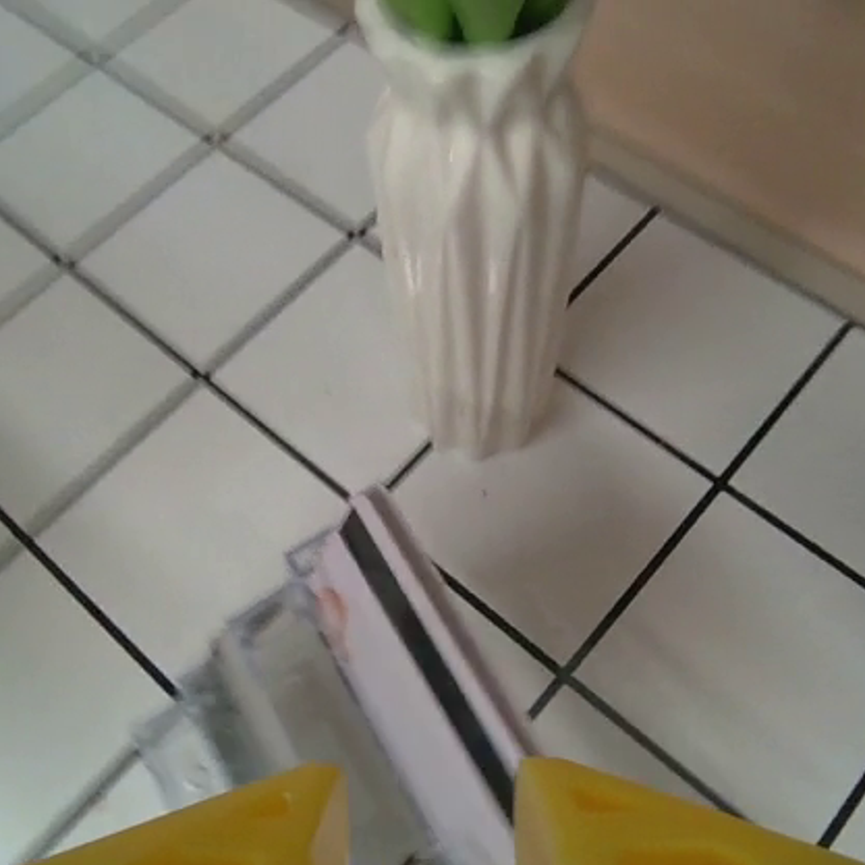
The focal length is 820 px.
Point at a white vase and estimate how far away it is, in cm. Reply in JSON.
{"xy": [478, 135], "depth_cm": 18.7}
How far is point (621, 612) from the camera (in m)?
0.30
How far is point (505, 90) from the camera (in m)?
0.17
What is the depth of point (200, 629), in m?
0.31
